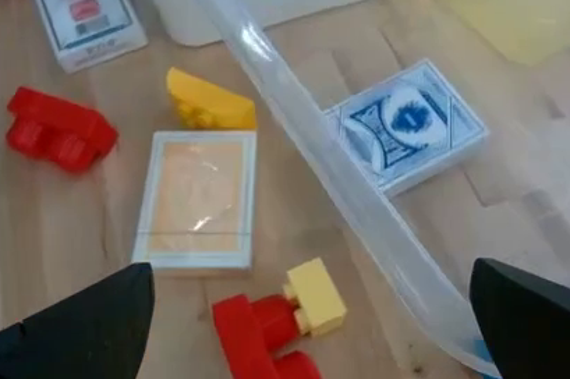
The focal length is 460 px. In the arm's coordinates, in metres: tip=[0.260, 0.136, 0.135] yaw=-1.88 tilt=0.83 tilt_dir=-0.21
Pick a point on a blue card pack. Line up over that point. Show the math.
Blue card pack: at (411, 124)
Where the gripper would land: (332, 370)
Offset right in the image ≈ 0.056 m
Offset up in the image ≈ 0.142 m
Image right, in the arm's axes = (cos(yaw), sin(yaw)) = (cos(-1.88), sin(-1.88)) = (-0.304, -0.953)
Image up, in the arm's axes = (-sin(yaw), cos(yaw)) = (0.953, -0.304)
Move = offset right × image right + offset up × image up = 0.056 × (-0.304, -0.953) + 0.142 × (0.953, -0.304) = (0.118, -0.097) m
Goal = tip + move = (0.260, 0.136) + (0.118, -0.097) = (0.378, 0.039) m
Length of the move = √(0.118² + (-0.097)²) = 0.153 m
Lined up to begin with (within 0.02 m)? 0.153 ≥ 0.02, so no
